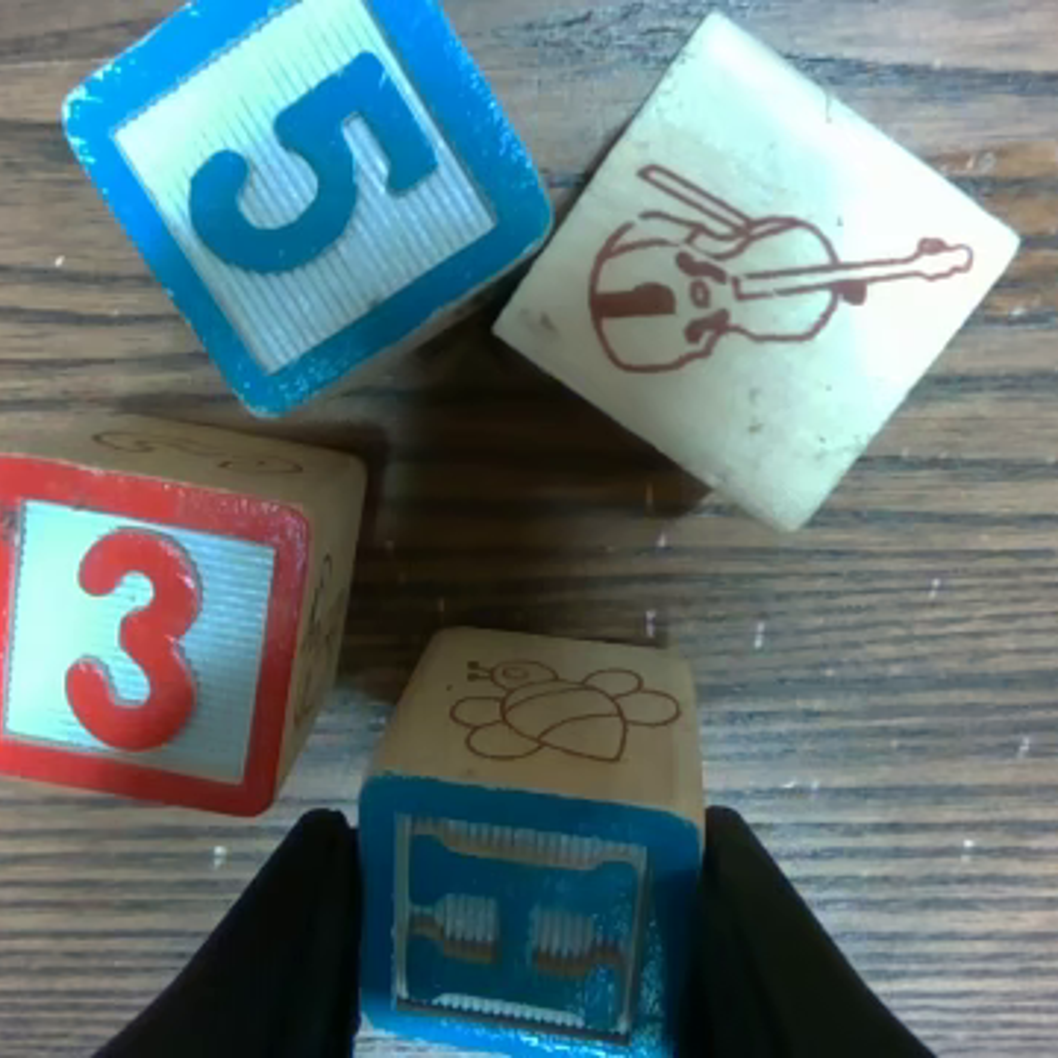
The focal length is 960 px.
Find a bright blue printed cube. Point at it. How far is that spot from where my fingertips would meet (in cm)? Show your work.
Where the fingertips would meet: at (484, 869), depth ≈ 9.5 cm
Bright blue printed cube: at (298, 148), depth ≈ 7.4 cm
Forward = object depth - fingertip depth = 7.4 - 9.5 = -2.1 cm
Right of the fingertips ≈ -1.4 cm
Down from the fingertips ≈ -6.3 cm
Distance = sqrt(forward^2 + right^2 + down^2) = sqrt((-2.1)^2 + (-1.4)^2 + (-6.3)^2) = 6.8 cm
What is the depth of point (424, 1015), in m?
0.086
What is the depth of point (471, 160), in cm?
7.3
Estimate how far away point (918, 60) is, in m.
0.099
